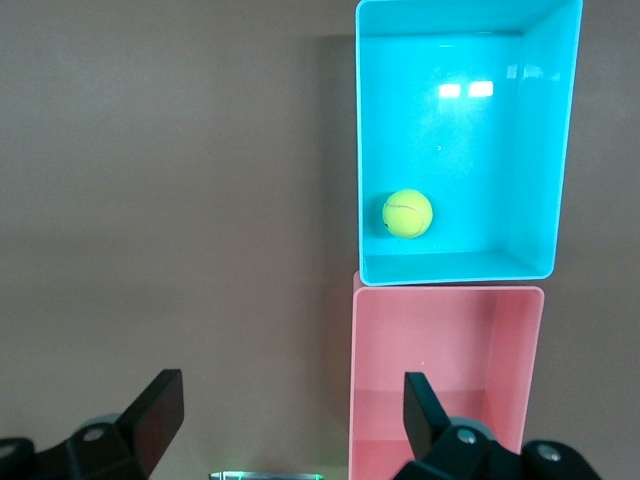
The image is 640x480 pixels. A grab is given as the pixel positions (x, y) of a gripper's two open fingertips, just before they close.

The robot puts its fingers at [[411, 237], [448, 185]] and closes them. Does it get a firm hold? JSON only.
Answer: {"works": false, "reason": "slips"}

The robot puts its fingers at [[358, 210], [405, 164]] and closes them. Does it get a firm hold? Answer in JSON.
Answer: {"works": false, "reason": "misses"}

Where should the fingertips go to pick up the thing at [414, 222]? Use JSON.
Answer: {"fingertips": [[388, 239], [423, 185]]}

